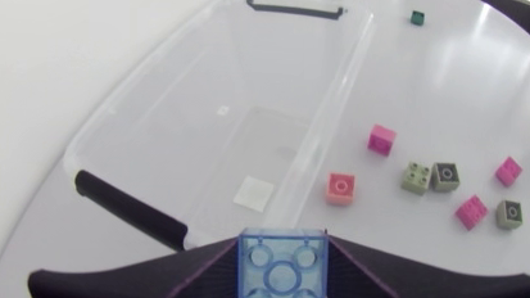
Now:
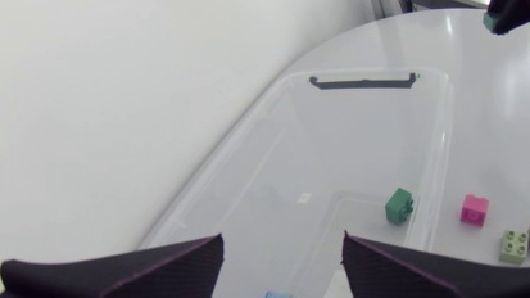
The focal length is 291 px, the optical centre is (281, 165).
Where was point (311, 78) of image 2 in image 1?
[247, 0]
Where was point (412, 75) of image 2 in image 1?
[340, 9]
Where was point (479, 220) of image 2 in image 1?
[385, 149]
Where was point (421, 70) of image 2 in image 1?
[350, 6]
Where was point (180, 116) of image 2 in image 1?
[116, 27]
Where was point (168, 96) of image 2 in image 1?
[108, 7]
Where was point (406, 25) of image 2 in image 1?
out of view
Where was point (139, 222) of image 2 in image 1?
[64, 130]
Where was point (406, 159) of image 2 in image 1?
[323, 84]
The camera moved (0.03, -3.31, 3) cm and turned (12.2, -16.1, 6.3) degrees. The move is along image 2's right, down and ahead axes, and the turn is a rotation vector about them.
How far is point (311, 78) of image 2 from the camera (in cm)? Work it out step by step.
Same point in image 1: (247, 0)
Lens distortion: too large to triangulate
Estimated depth ≈ 32.0 cm
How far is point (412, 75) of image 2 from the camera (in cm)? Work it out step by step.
Same point in image 1: (340, 9)
Lens distortion: too large to triangulate
Estimated depth ≈ 25.3 cm
